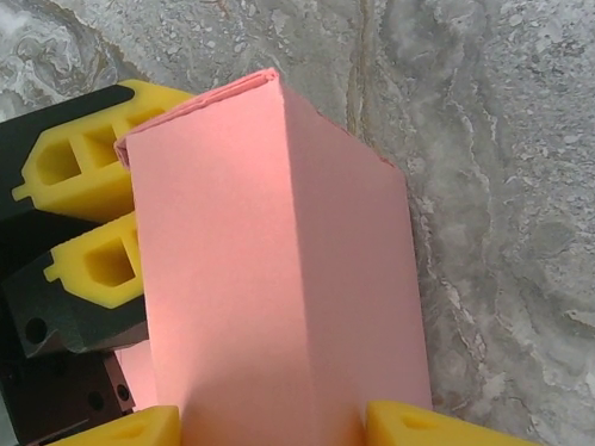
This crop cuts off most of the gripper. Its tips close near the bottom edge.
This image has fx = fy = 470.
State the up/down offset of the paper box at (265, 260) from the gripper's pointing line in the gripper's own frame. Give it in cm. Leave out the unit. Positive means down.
-3.4
